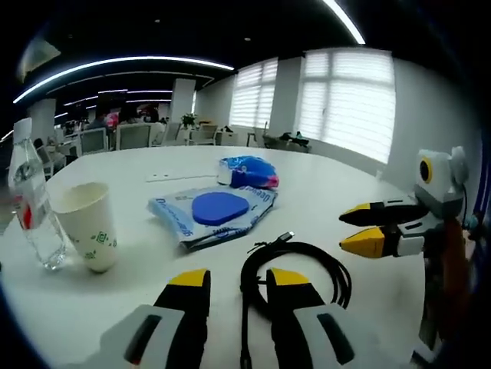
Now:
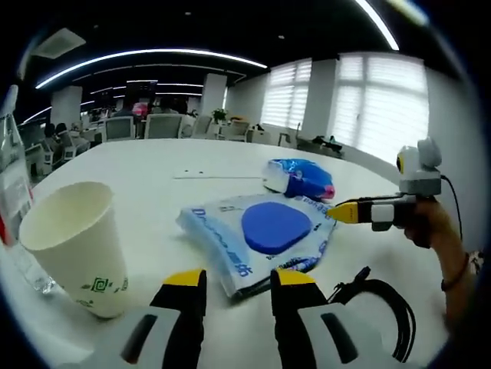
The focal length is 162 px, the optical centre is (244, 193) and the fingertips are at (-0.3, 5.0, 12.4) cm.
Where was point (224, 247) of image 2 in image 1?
[176, 220]
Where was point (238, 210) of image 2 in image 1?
[189, 198]
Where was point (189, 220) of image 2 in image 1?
[154, 206]
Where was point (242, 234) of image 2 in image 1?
[190, 213]
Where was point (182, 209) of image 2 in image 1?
[149, 200]
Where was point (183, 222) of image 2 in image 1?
[150, 208]
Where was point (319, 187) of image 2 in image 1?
[262, 177]
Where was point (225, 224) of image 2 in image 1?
[179, 207]
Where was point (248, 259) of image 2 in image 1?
[192, 227]
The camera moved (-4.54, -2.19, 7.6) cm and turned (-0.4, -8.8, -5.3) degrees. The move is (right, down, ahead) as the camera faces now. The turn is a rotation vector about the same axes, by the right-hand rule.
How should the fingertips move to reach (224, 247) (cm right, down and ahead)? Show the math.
Match in image 1: (176, 220)
Lens distortion: small
Without the rotation = (176, 220) rotated by (0.4, 8.8, 5.3) degrees = (202, 213)
Shift in y = 213 − 247 = -34 px
Pixels from centre = 213 − 193 = 20 px
Depth = (focal length × move down − pixels from centre × move ahead) ÷ shift = (162 × (-2.19) − 20 × 7.6) ÷ (-34) = (-354.78 − 152) ÷ (-34) = -506.78 ÷ (-34) = 14.9 cm
Right of the camera = (x − centre x) × depth ÷ focal length = (224 − 244) × 14.9 ÷ 162 = -1.8 cm
Down from the camera = (y − centre y) × depth ÷ focal length = (247 − 193) × 14.9 ÷ 162 = 5.0 cm
From the fingertips = (right, down, depth) − fingertips = (-1.8, 5.0, 14.9) − (-0.3, 5.0, 12.4) = (-1.5, 0.0, 2.5) cm
Between the fingers? no
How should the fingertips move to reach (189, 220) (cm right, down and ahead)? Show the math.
Match in image 1: (154, 206)
Lens distortion: large, but it mostly cancels out here
Without the rotation = (154, 206) rotated by (0.4, 8.8, 5.3) degrees = (184, 197)
Shift in y = 197 − 220 = -23 px
Pixels from centre = 197 − 193 = 4 px
Depth = (focal length × move down − pixels from centre × move ahead) ÷ shift = (162 × (-2.19) − 4 × 7.6) ÷ (-23) = (-354.78 − 30.4) ÷ (-23) = -385.18 ÷ (-23) = 16.7 cm
Right of the camera ≈ -5.9 cm
Down from the camera ≈ 2.9 cm
From the fingertips = (right, down, depth) − fingertips = (-5.9, 2.9, 16.7) − (-0.3, 5.0, 12.4) = (-5.6, -2.1, 4.3) cm
Between the fingers? no
